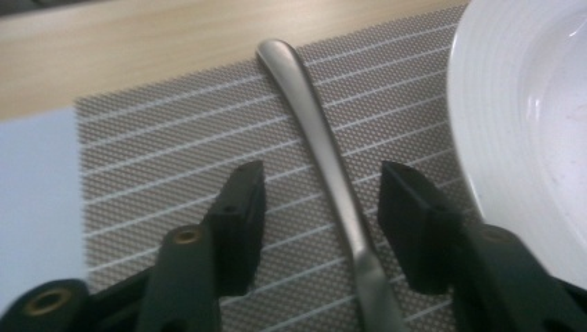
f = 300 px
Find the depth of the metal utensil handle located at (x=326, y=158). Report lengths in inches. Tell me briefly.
4.8 inches, roughly.
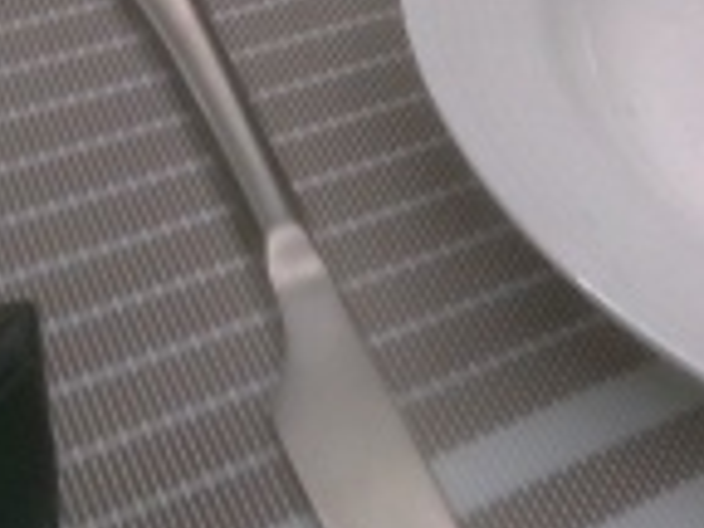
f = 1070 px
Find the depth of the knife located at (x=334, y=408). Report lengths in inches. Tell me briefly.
7.2 inches, roughly.
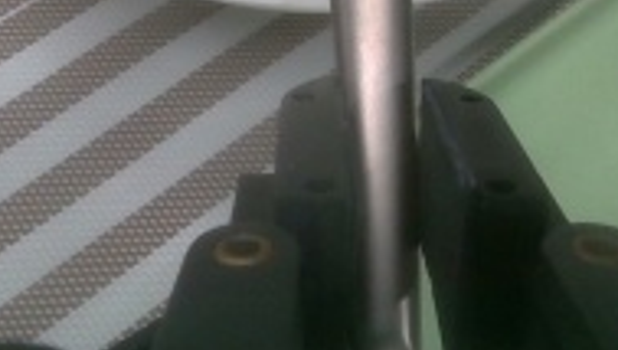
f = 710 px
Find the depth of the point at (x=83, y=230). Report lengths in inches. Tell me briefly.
7.1 inches, roughly.
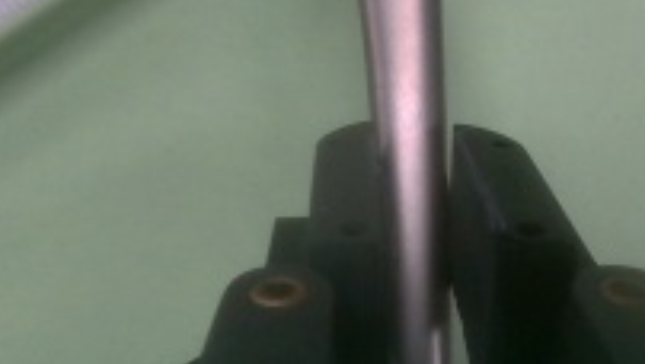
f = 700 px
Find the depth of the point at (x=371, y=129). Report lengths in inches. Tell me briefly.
3.8 inches, roughly.
